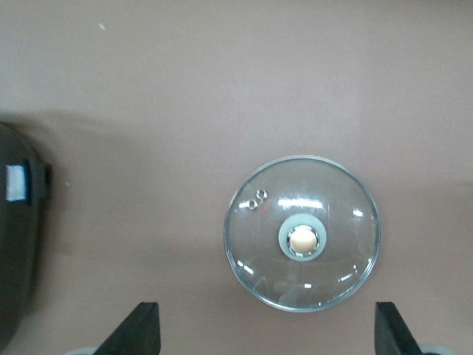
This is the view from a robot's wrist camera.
Question: Estimate the distance from the fingertips to the lid at pixel <302, 235>. Roughly is fine. Reply in plain English.
Answer: Measured at the fingertips, my distance to the lid at pixel <302, 235> is 0.39 m.

